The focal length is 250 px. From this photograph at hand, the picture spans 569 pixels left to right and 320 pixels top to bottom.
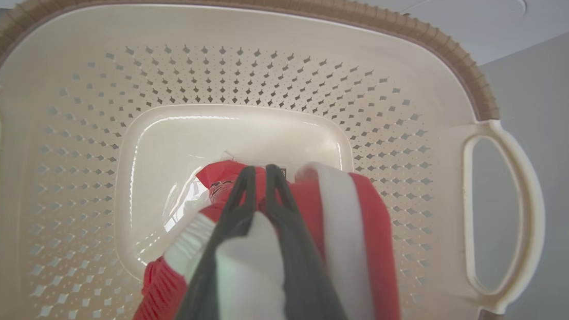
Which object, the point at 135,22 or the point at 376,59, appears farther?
the point at 376,59

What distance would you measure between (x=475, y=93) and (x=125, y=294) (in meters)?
0.312

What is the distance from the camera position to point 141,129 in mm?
253

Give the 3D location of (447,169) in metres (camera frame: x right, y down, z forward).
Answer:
(0.128, 0.007, 0.206)

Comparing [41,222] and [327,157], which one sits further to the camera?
[327,157]

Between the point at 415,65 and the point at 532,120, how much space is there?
0.971ft

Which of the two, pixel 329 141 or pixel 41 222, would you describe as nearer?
pixel 41 222

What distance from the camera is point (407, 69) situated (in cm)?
19.1

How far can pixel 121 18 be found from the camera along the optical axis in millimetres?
144

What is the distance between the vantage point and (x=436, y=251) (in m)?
0.206

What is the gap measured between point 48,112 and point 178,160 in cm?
13.4

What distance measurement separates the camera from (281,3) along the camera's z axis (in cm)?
15.1

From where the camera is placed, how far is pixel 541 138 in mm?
356

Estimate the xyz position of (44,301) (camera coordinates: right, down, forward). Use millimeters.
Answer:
(-154, 91, 147)

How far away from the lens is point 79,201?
18.7cm

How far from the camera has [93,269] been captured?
19.2cm

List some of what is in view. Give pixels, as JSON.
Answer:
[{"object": "red garment", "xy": [371, 236]}]

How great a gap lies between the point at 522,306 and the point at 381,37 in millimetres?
402
